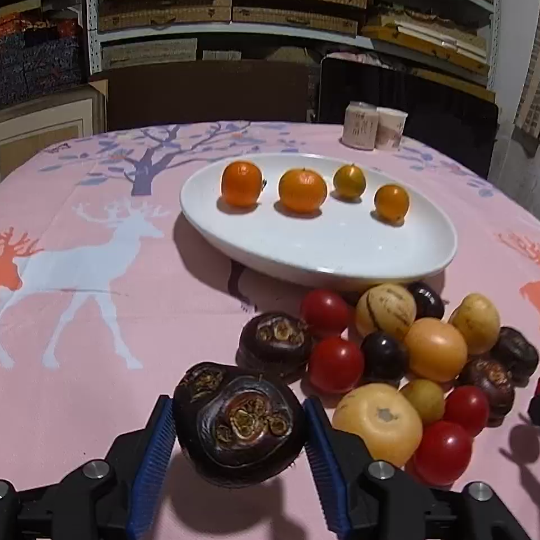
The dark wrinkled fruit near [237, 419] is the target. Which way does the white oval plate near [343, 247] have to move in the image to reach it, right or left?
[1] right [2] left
[2] left
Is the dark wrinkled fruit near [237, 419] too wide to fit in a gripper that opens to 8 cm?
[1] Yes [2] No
[2] No
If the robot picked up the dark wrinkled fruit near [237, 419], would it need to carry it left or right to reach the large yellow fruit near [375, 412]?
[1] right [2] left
[1] right
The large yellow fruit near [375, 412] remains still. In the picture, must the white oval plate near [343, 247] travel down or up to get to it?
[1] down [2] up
[1] down
